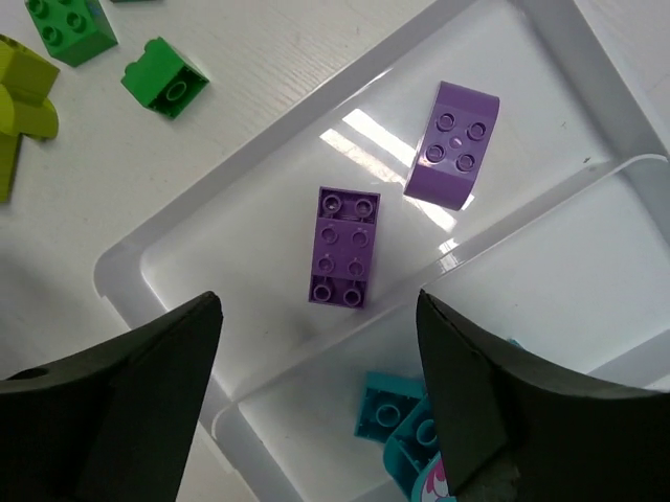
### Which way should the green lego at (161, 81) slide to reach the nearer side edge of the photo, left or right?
Left.

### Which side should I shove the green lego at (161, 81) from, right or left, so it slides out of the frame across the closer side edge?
Right.

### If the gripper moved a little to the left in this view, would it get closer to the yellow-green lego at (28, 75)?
Yes.

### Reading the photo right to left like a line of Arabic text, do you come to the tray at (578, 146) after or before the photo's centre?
Before.

